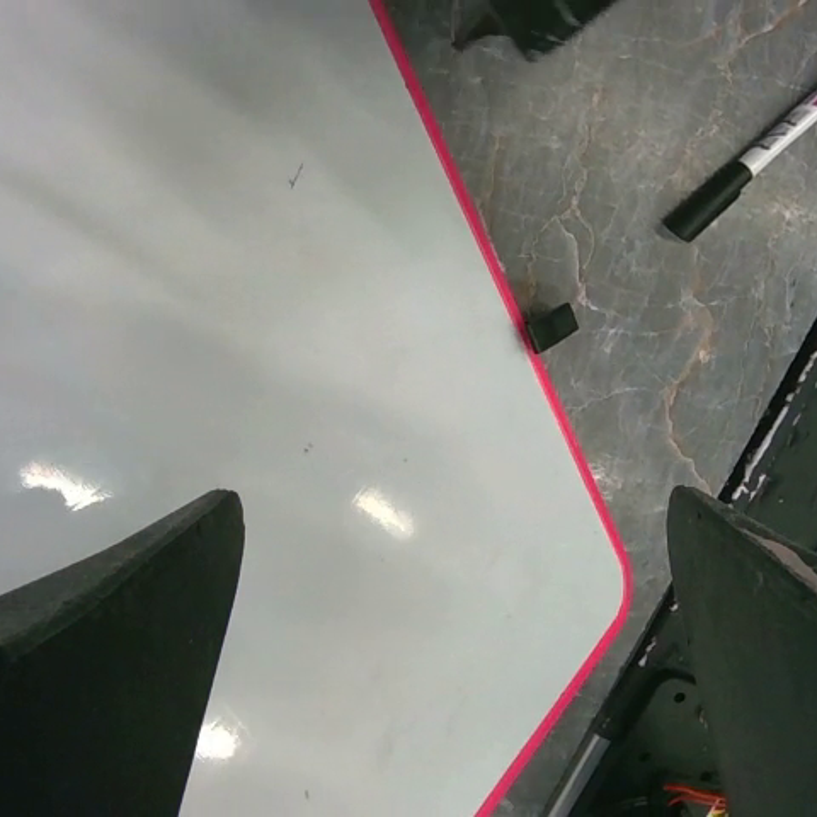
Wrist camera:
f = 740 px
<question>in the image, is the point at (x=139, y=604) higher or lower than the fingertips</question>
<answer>In the image, the point at (x=139, y=604) appears lower than the fingertips.</answer>
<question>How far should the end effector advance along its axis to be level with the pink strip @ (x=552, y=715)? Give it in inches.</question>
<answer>1.6 in or so.</answer>
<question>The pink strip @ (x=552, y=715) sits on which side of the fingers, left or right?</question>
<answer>Easy: right.</answer>
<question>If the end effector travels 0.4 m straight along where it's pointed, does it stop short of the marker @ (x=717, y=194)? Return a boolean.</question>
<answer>false</answer>
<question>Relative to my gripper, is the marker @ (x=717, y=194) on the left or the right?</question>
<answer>Going by the photo, right.</answer>
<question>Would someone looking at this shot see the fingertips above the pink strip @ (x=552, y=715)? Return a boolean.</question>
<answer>True.</answer>
